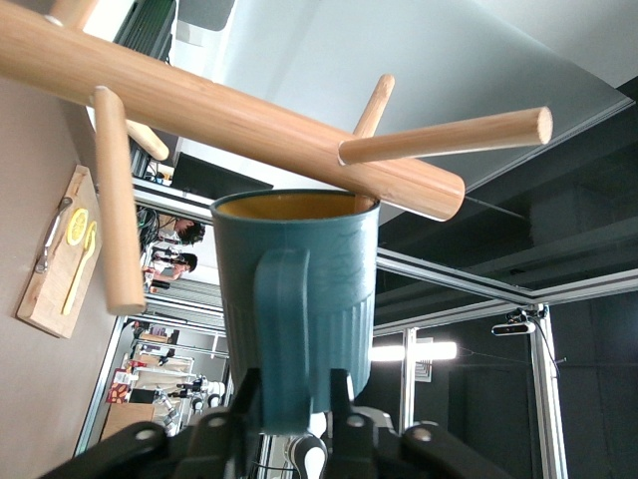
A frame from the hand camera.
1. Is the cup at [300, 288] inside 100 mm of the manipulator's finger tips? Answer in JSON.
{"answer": true}
